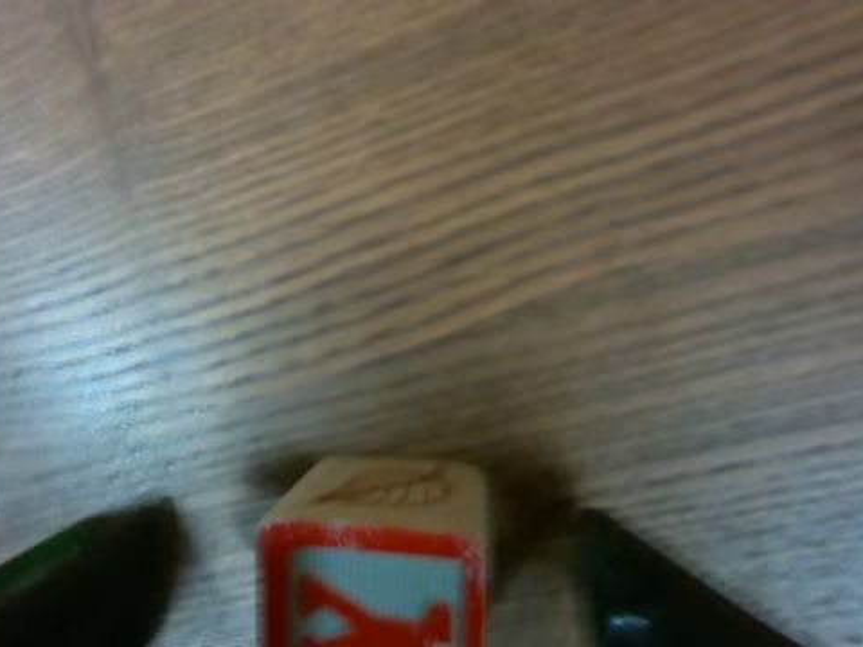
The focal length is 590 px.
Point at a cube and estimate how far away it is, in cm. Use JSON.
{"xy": [373, 532], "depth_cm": 7.4}
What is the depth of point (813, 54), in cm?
8.8
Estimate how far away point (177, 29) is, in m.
0.107
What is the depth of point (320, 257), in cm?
10.4
